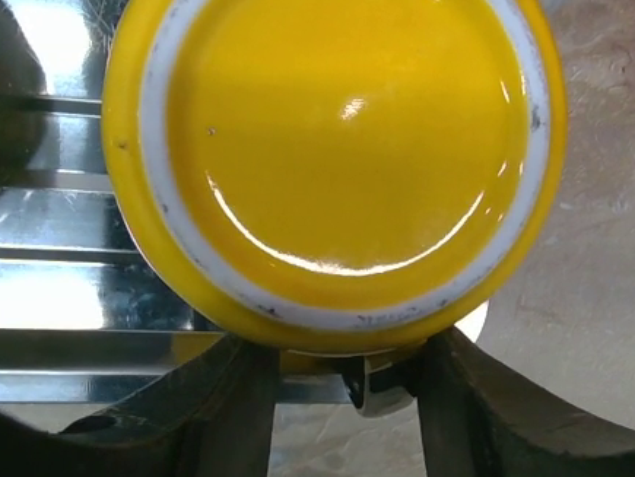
Q1. Give me the depth of the spot at (x=498, y=439).
(A) 45 millimetres
(B) 64 millimetres
(C) 129 millimetres
(D) 91 millimetres
A1. (B) 64 millimetres

Q2. the depth at the spot at (x=165, y=390)?
(A) 62 millimetres
(B) 90 millimetres
A2. (B) 90 millimetres

Q3. Work out how far the spot at (x=165, y=390) is from the spot at (x=311, y=308).
(A) 43 millimetres
(B) 26 millimetres
A3. (B) 26 millimetres

Q4. Work out how far the spot at (x=311, y=308) is from the camera's viewpoint.
(A) 25 millimetres
(B) 97 millimetres
(C) 13 millimetres
(D) 50 millimetres
A4. (B) 97 millimetres

Q5. which one closer to camera, the spot at (x=116, y=365) or the spot at (x=314, y=3)?
(A) the spot at (x=116, y=365)
(B) the spot at (x=314, y=3)
A5. (B) the spot at (x=314, y=3)

